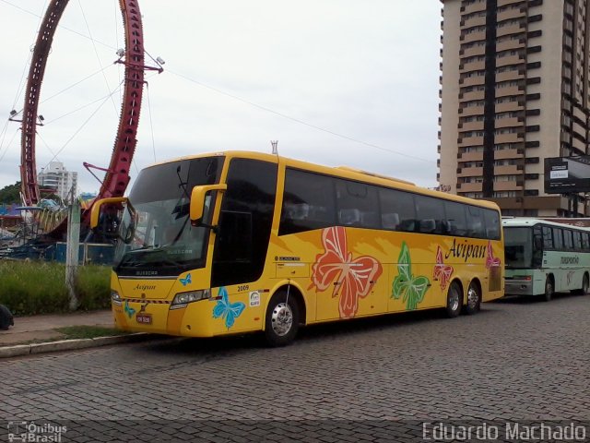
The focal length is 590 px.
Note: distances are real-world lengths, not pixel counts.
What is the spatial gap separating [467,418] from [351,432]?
50.4 inches

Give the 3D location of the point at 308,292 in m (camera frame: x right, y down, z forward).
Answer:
(0.25, 1.31, 10.90)

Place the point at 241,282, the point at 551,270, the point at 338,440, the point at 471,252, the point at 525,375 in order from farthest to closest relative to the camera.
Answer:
the point at 551,270
the point at 471,252
the point at 241,282
the point at 525,375
the point at 338,440

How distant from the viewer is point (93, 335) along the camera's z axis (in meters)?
10.4

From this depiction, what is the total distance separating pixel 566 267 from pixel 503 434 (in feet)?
70.2

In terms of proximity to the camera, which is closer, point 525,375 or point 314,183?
point 525,375

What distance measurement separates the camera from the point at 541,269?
21703 mm

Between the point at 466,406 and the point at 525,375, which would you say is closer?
the point at 466,406

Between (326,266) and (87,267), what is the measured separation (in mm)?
7848

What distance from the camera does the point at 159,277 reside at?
9.20 m

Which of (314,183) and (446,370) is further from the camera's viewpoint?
(314,183)

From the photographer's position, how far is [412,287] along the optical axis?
46.3ft

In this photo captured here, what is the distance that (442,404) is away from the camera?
20.7ft

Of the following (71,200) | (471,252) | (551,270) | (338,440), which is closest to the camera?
(338,440)

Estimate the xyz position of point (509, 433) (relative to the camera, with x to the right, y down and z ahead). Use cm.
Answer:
(194, 191, 532)

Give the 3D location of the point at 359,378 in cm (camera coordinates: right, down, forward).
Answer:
(84, 203, 760)

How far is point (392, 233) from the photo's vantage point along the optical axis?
13.3 m

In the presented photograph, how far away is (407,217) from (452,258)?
2.65 m

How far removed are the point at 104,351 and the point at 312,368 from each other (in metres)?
3.71

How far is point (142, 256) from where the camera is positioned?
952 cm

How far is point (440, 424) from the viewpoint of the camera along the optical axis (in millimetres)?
5586

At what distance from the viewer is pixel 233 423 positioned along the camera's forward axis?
5.53 meters

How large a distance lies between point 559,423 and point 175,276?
5.63 m
